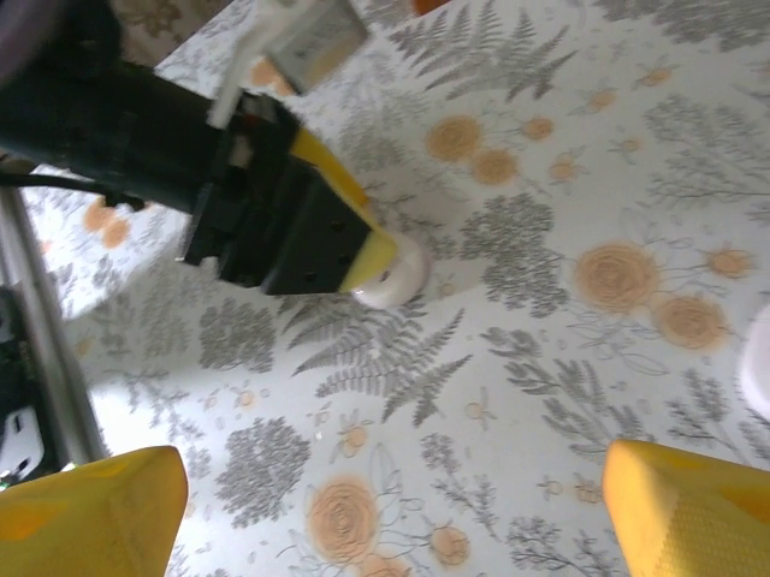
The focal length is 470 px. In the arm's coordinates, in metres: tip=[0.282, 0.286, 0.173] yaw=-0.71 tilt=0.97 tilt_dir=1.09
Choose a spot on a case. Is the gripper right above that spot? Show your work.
Case: pixel (403, 277)
Spot straight below the gripper: (495, 506)
Error right in the picture ≈ -0.035 m
Error up in the picture ≈ 0.123 m
Picture right, in the arm's axes = (cos(yaw), sin(yaw)) = (cos(-0.71), sin(-0.71)) = (0.758, -0.652)
Picture up, in the arm's axes = (-sin(yaw), cos(yaw)) = (0.652, 0.758)
Move = error right · picture right + error up · picture up = -0.035 · (0.758, -0.652) + 0.123 · (0.652, 0.758) = (0.054, 0.116) m
Goal = tip + move = (0.282, 0.286) + (0.054, 0.116) = (0.336, 0.402) m
Distance to move = √(0.054² + 0.116²) = 0.128 m
Lined up (within 0.02 m)? 0.128 ≥ 0.02, so no
